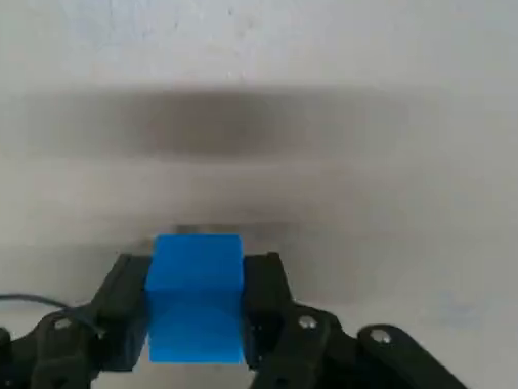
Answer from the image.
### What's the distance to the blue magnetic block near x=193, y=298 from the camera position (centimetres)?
12.4

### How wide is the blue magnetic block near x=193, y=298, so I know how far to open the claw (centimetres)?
2.9

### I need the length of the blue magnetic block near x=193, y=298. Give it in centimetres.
4.3

